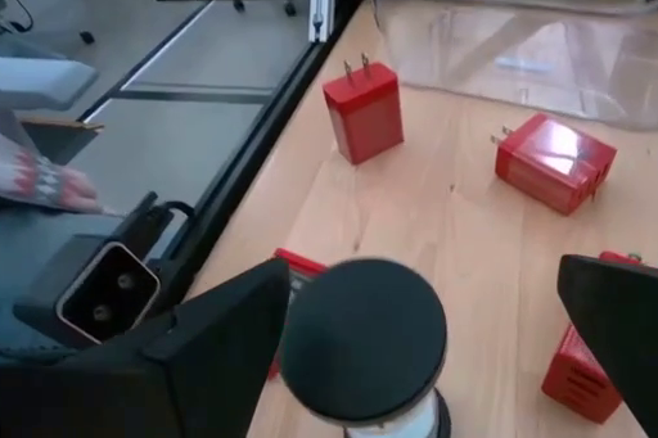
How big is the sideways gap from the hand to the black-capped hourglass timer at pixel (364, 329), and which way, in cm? Left 1.8 cm.
